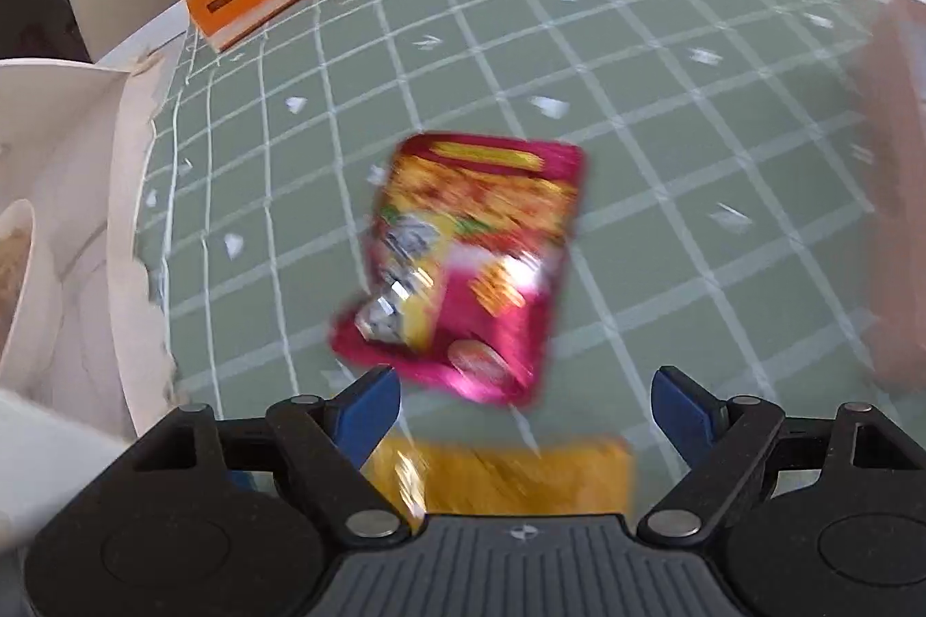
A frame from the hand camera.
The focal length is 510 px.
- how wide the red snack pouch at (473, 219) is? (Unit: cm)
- Close to 9.3 centimetres.
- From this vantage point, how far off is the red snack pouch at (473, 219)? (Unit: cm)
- Somewhere near 23.4 centimetres.
